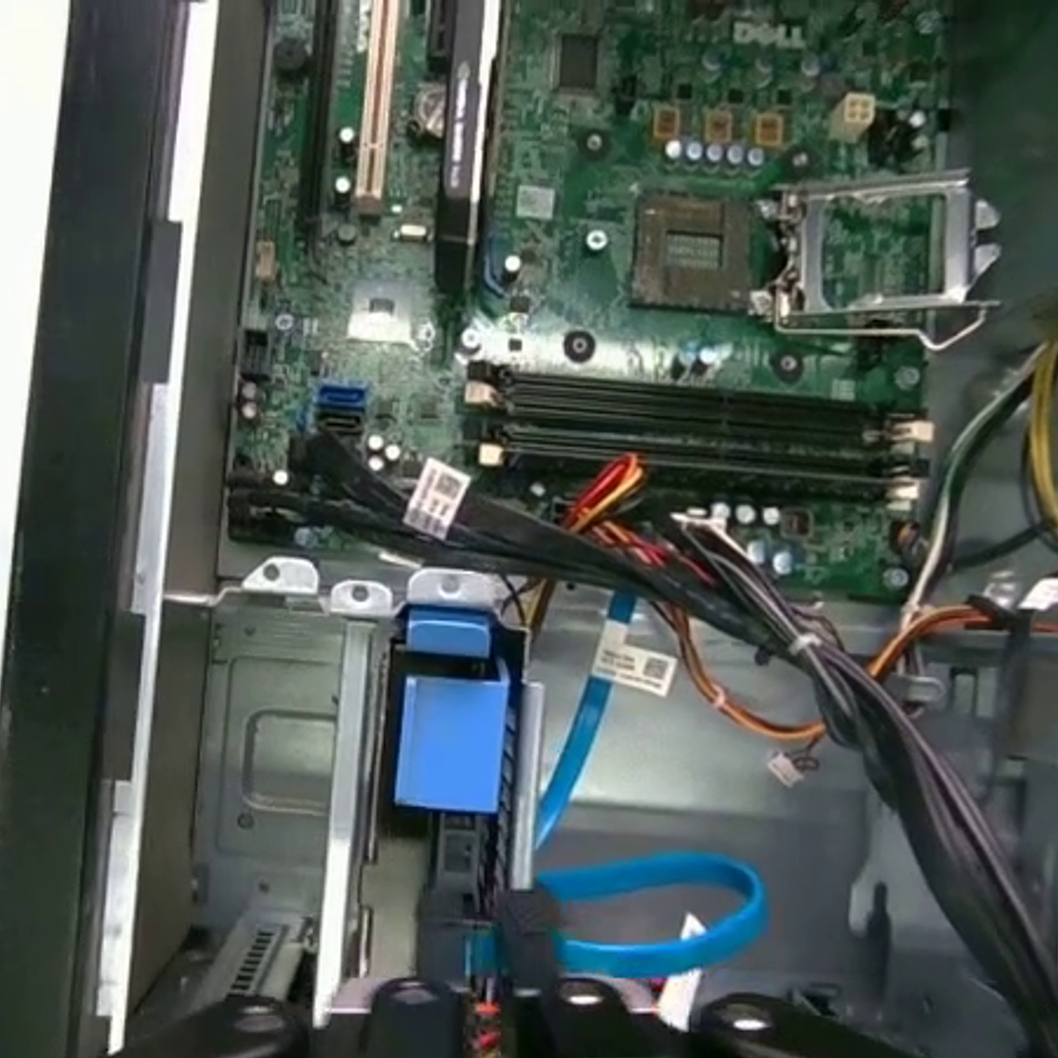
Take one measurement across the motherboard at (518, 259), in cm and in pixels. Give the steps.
Real size ≈ 23.2 cm
Edges: (256, 233), (922, 301)
Size in pixels = √((922 - 256)² + (301 - 233)²) = 669 px
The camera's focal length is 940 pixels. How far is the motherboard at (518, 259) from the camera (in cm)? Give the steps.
Depth = focal length · real size / size in pixels = 940 · 23.2 / 669 = 32.6 cm
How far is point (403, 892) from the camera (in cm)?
19.3
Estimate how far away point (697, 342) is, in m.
0.33
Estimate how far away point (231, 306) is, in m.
0.32
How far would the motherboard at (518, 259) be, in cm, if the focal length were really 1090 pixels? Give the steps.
Depth = focal length · real size / size in pixels = 1090 · 23.2 / 669 = 37.8 cm
